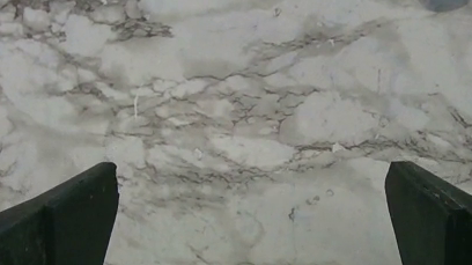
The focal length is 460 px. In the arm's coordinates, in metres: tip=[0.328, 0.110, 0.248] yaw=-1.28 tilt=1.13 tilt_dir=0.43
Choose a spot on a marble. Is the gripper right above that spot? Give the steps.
Marble: at (184, 9)
Where the gripper would land: (338, 198)
Gap right in the picture: about -0.139 m
Gap up in the picture: about 0.180 m
Picture right, in the arm's axes = (cos(yaw), sin(yaw)) = (cos(-1.28), sin(-1.28)) = (0.287, -0.958)
Picture up, in the arm's axes = (-sin(yaw), cos(yaw)) = (0.958, 0.287)
Move = gap right * picture right + gap up * picture up = -0.139 * (0.287, -0.958) + 0.180 * (0.958, 0.287) = (0.133, 0.185) m
New position = tip + move = (0.328, 0.110) + (0.133, 0.185) = (0.461, 0.295) m
Length of the move = sqrt(0.133^2 + 0.185^2) = 0.228 m
Lined up (within 0.02 m)? 0.228 >= 0.02, so no
